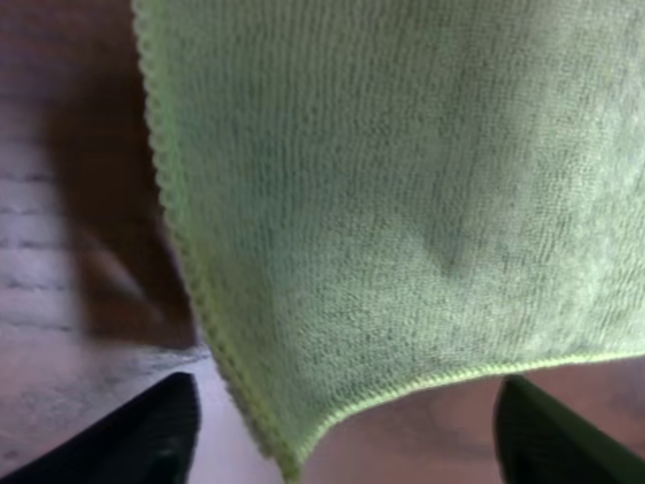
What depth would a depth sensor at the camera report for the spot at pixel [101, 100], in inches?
3.3 inches
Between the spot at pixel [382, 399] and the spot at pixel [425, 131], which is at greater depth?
The spot at pixel [382, 399]
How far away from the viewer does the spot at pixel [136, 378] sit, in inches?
4.3 inches
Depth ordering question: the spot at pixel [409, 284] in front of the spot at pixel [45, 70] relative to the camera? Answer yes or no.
No
